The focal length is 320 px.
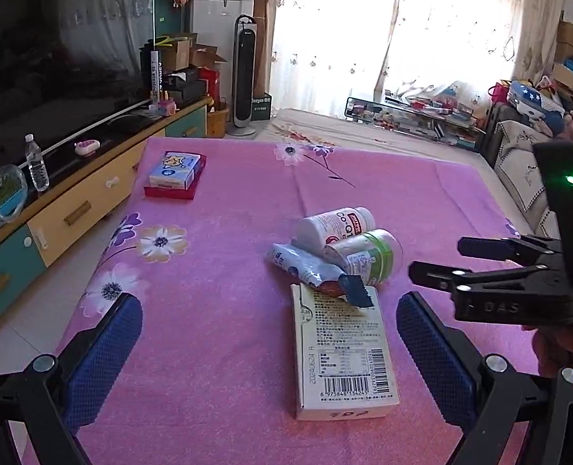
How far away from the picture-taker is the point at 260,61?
2438 mm

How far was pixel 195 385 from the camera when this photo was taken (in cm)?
21.6

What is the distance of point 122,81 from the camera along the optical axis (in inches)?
59.05

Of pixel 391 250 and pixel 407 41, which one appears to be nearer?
pixel 391 250

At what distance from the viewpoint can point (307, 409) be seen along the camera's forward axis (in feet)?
0.610

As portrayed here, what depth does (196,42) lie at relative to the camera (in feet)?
6.731

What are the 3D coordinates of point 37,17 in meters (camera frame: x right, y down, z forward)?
(-1.048, -0.901, 0.771)

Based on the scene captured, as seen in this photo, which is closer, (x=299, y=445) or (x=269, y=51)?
(x=299, y=445)

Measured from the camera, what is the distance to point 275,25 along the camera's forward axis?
2392mm

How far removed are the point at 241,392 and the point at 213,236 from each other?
0.188 m

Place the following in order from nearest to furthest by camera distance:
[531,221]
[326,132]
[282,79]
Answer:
[531,221], [326,132], [282,79]

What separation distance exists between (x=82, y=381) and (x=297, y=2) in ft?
9.814

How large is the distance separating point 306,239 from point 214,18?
242.8cm

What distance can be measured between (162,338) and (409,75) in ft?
9.823

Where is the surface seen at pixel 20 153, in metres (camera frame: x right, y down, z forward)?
(-1.150, -0.325, 0.969)

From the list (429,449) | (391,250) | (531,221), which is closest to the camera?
(429,449)

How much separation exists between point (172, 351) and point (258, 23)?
2763mm

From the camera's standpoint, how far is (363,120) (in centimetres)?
248.6

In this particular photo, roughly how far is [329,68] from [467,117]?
131.4 cm

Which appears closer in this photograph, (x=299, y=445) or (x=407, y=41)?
(x=299, y=445)

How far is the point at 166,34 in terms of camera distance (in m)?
1.885

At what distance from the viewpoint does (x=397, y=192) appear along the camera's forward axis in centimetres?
47.9

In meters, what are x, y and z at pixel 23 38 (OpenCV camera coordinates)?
(-1.082, -0.789, 0.758)
